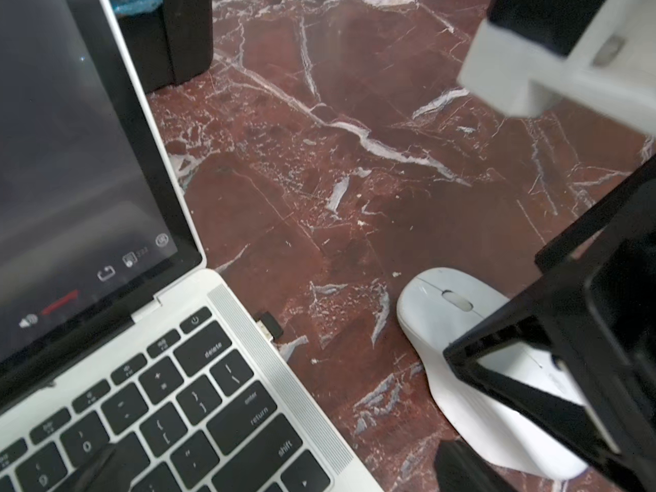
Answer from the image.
Looking at this photo, what's the depth of the receiver @ <272, 324> in cm?
=> The receiver @ <272, 324> appears at a camera distance of 18.4 cm.
What's the camera's distance to the spot at pixel <55, 116> in cm?
=> The distance between the camera and the spot at pixel <55, 116> comes out to 11.0 cm.
The spot at pixel <508, 67> closer than 7 cm to the lens?
=> No.
depth from camera for the spot at pixel <239, 230>
Give it in cm.
=> The camera sees the spot at pixel <239, 230> at a depth of 21.7 cm.
How far does the spot at pixel <411, 414> lie from the point of view of this shot in cm?
=> The spot at pixel <411, 414> appears at a camera distance of 18.2 cm.
If I'm looking through this camera, how far away is the spot at pixel <365, 242> in cm?
=> The photo places the spot at pixel <365, 242> at a depth of 23.1 cm.
Estimate how far from the lens the spot at pixel <113, 18> is. Give it in cm.
=> From the look of it, the spot at pixel <113, 18> is 11.1 cm from the camera.
Give an estimate of the distance between the spot at pixel <113, 18> and the receiver @ <272, 324>. Give it in cm.
=> Taking depth into account, the spot at pixel <113, 18> and the receiver @ <272, 324> are 14.1 cm apart.
